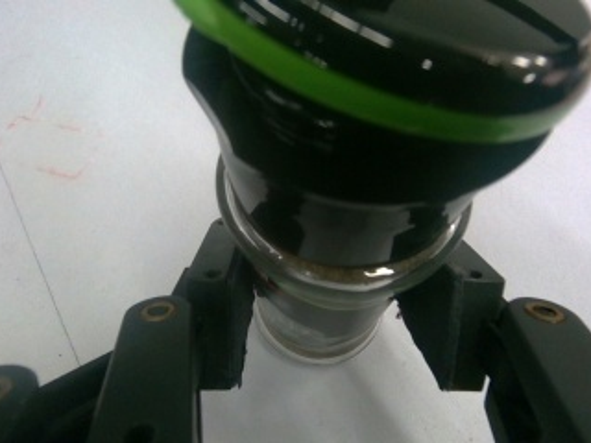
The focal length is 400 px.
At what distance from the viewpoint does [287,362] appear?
12.6 cm

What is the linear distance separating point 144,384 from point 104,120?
151mm

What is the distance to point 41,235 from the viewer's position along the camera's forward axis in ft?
0.479

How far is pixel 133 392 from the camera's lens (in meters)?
0.050

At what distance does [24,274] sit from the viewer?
5.47 inches

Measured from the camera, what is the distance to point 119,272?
0.140 metres

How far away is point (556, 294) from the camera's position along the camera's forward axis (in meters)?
0.138

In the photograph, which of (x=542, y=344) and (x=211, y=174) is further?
(x=211, y=174)

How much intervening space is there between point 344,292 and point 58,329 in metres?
0.112

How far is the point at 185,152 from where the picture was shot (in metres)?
0.164

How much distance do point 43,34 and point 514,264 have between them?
0.238 metres

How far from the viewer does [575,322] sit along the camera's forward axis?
65 mm

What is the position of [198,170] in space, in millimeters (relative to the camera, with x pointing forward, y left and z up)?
(160, 39, 20)

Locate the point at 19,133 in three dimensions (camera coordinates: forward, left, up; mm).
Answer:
(168, 118, 37)

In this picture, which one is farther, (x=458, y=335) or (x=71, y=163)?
(x=71, y=163)

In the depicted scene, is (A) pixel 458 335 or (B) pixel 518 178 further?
(B) pixel 518 178

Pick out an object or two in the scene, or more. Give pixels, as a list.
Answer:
- small glass bottle (333,229)

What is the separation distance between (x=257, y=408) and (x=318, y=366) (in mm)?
22
